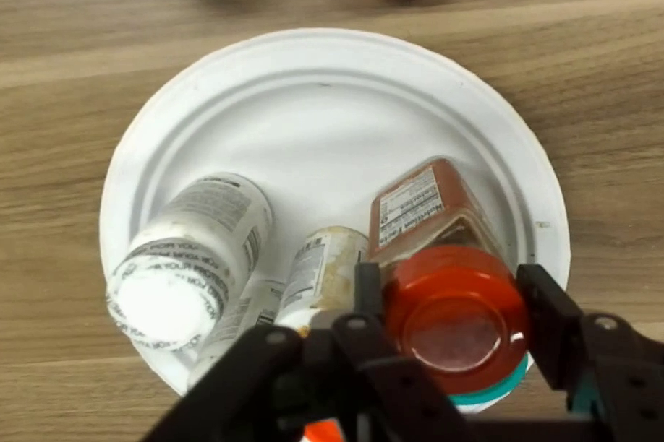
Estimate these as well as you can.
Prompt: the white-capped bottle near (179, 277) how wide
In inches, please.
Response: 1.7 inches wide.

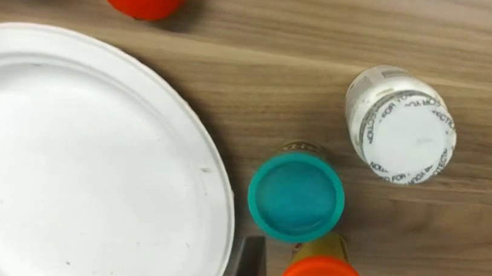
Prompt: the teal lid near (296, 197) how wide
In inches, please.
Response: 2.0 inches wide.

